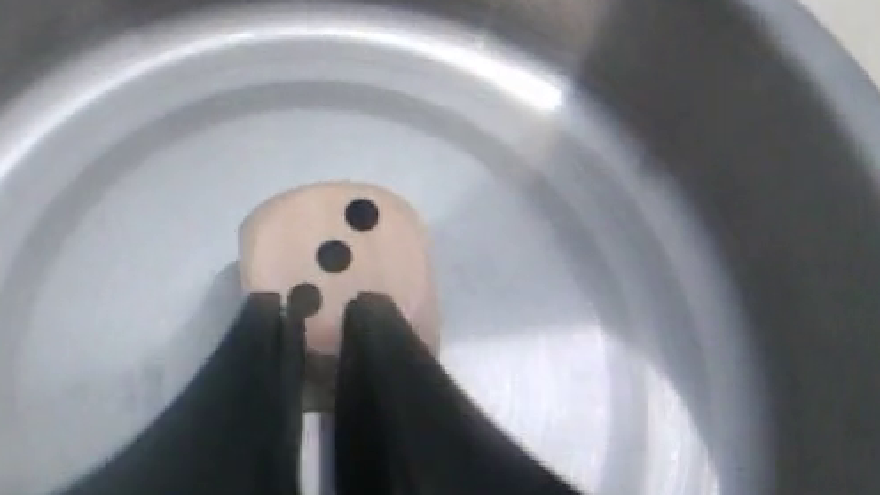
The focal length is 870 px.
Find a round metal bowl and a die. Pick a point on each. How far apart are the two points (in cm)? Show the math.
Round metal bowl: pixel (171, 22), depth ≈ 17.9 cm
Die: pixel (322, 243), depth ≈ 12.5 cm
Difference across the image ≈ 5.1 cm
Depth difference = 17.9 − 12.5 = 5.4 cm
Distance = √(difference across the image² + depth difference²) = √(5.1² + 5.4²) = 7.4 cm
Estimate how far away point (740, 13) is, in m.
0.14
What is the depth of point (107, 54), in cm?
17.5
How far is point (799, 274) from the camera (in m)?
0.14
